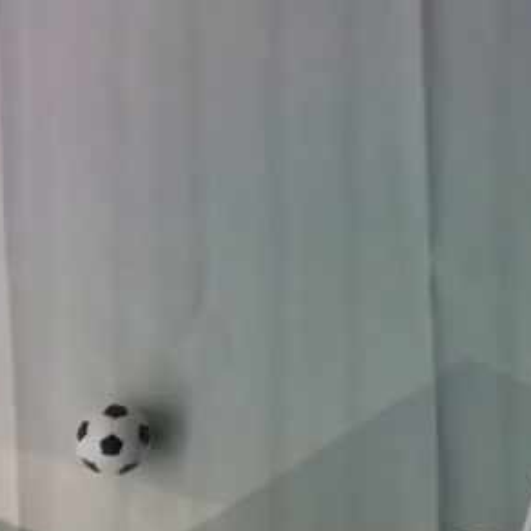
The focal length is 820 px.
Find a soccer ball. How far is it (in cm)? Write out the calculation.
Pixel: (111, 434)
Edges: (82, 461), (145, 423)
Size in the image = sqrt((145 - 82)^2 + (461 - 423)^2) = 74 px
True size ≈ 3.4 cm
Depth = focal length * true size / size in the image = 820 * 3.4 / 74 = 37.7 cm
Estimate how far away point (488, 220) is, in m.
0.43
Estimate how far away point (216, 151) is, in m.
0.42
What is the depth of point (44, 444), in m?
0.42
